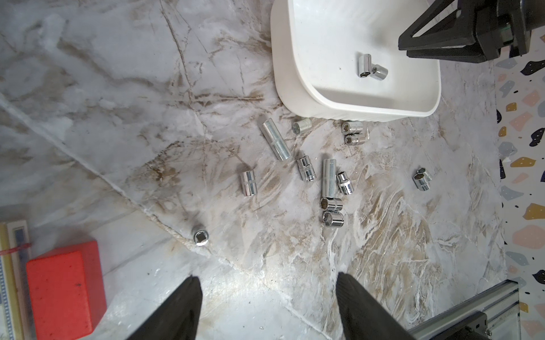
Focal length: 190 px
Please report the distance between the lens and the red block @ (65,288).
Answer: 13.1 centimeters
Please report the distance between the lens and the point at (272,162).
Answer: 23.0 centimeters
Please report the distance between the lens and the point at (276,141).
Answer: 21.7 centimeters
